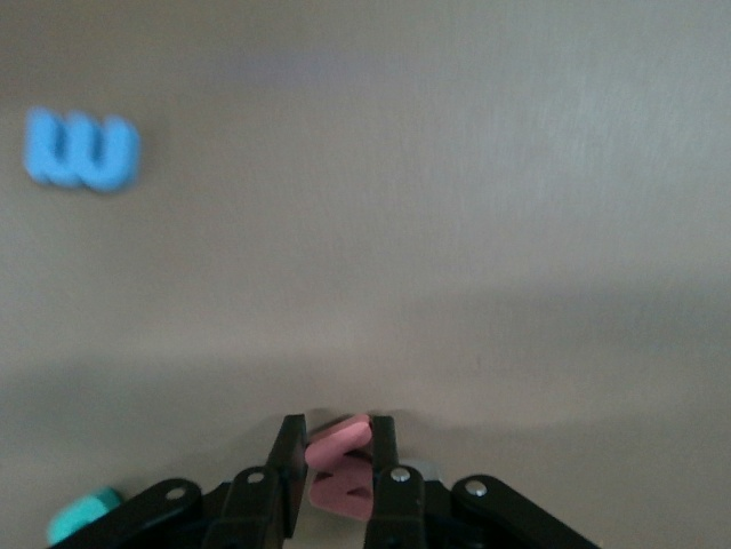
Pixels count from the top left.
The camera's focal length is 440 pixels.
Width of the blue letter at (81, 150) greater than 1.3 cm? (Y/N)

Y

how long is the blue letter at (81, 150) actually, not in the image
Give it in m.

0.040

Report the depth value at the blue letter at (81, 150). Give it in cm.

15.9

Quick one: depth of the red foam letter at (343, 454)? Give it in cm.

15.4

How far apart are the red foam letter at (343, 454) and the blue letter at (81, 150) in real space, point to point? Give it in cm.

14.4

